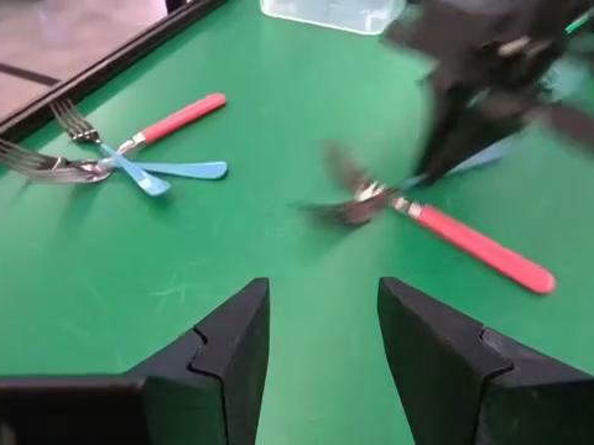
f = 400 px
Q1. What is the depth value of pixel (x=358, y=294) in cm?
A1. Approximately 26.4 cm

Q2. how far away is pixel (x=326, y=326) from pixel (x=113, y=174)
In cm, please.
A2. Approximately 22.7 cm

Q3. i need the depth for pixel (x=258, y=67)
In cm, please.
A3. Approximately 46.2 cm

Q4. What's the additional depth of pixel (x=326, y=326) compared with pixel (x=326, y=422) in cm?
A4. Approximately 3.7 cm

Q5. What's the depth of pixel (x=364, y=305) in this frame in cm?
A5. Approximately 25.9 cm

Q6. Is it more than 10 cm from the camera to pixel (x=546, y=334)? Reply YES or NO.
A6. YES

Q7. Length of the straight line joining pixel (x=258, y=67) and pixel (x=364, y=305) in cm?
A7. Approximately 32.2 cm

